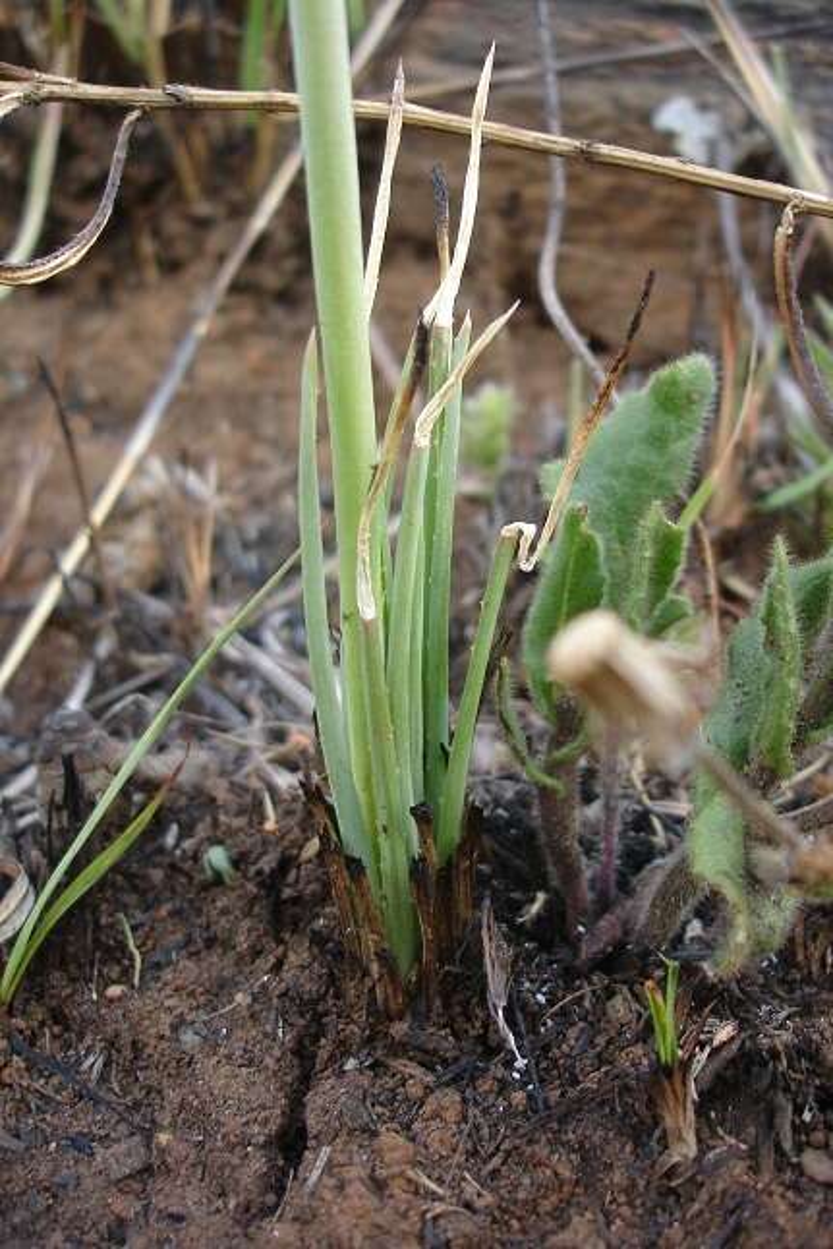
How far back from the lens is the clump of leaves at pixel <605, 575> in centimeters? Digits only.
30.3

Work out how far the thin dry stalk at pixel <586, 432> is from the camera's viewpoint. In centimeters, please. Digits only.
30.3

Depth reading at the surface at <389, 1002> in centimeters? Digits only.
31.5

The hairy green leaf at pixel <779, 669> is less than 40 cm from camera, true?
yes

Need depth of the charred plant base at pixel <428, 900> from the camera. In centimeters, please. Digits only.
30.7

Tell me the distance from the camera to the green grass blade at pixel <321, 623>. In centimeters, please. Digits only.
29.7

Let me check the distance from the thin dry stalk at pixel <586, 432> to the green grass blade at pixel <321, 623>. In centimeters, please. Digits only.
4.9

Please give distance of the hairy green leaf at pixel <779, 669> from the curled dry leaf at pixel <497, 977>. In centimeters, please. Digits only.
6.6

